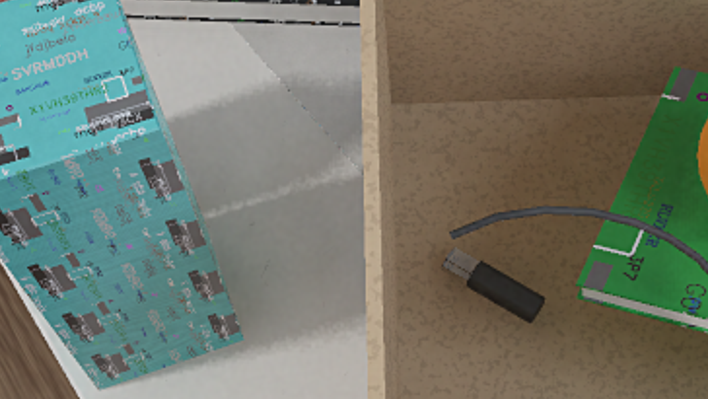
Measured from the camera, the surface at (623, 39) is 702 mm away.
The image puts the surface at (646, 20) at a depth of 685 mm.
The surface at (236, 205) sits 746 mm from the camera.
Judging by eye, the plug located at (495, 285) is 702 mm from the camera.
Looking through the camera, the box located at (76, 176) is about 523 mm away.
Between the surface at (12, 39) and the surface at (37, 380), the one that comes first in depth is the surface at (12, 39).
